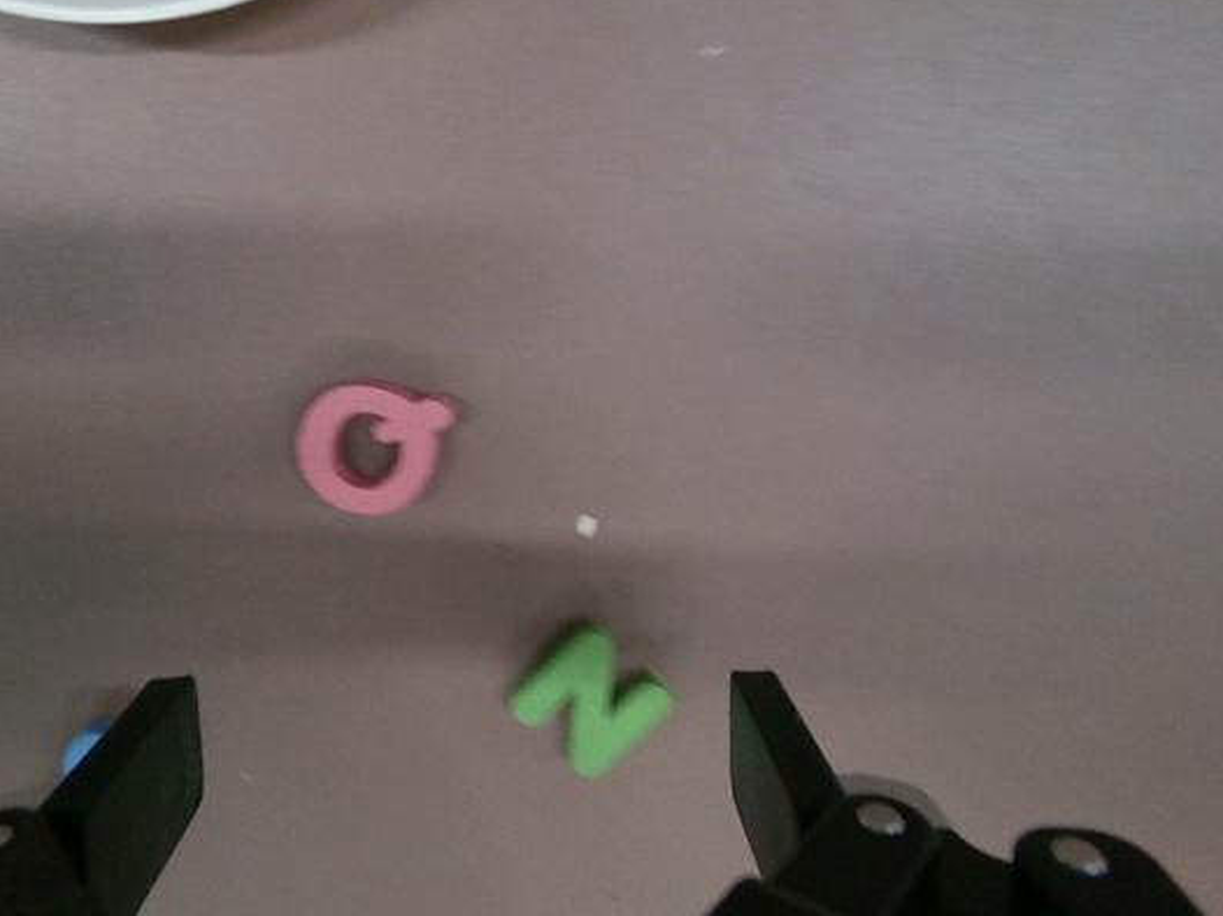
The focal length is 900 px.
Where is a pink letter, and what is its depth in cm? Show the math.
Location: (412, 421)
Endpoints: (298, 431), (438, 464)
Size in pixels = √((438 − 298)² + (464 − 431)²) = 144 px
Physical size ≈ 3.5 cm
Distance from the camera = focal length × physical size / size in pixels = 900 × 3.5 / 144 = 21.9 cm
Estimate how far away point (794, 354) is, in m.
0.217
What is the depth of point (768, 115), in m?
0.208
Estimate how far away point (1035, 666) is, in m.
0.227
